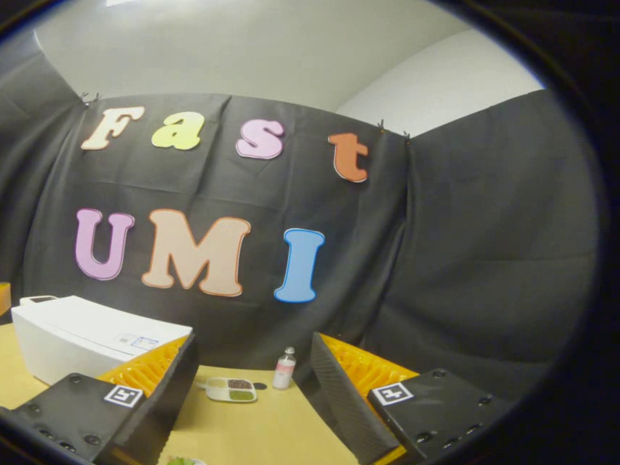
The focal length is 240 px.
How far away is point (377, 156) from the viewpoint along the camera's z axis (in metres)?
1.086

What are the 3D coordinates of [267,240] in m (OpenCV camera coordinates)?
(-0.158, 0.032, 0.850)

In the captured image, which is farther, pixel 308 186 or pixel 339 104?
pixel 339 104

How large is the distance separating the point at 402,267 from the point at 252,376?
0.804m

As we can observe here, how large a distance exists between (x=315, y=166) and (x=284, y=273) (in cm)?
52.3

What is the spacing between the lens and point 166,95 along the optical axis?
0.792 meters

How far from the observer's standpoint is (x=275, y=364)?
788 millimetres

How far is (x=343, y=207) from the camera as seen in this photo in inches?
38.54

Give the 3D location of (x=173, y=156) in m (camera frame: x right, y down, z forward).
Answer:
(-0.535, -0.365, 0.770)

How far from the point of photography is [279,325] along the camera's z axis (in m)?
0.831

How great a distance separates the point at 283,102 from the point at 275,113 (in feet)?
0.323

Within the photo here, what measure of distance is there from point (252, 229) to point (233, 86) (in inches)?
67.76

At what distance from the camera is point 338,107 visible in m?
2.044

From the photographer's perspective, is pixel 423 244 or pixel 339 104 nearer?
pixel 423 244

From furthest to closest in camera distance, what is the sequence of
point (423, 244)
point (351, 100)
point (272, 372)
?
point (351, 100), point (423, 244), point (272, 372)

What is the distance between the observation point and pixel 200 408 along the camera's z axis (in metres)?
0.410

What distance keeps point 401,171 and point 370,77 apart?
3.932 feet

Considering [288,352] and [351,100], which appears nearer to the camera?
[288,352]

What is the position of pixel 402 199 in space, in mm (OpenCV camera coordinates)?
(459, -182, 1064)

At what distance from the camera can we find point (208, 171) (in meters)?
0.814

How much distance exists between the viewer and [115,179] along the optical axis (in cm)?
65.4

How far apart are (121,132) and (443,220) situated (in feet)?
4.767

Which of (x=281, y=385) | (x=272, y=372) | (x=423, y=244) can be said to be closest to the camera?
(x=281, y=385)
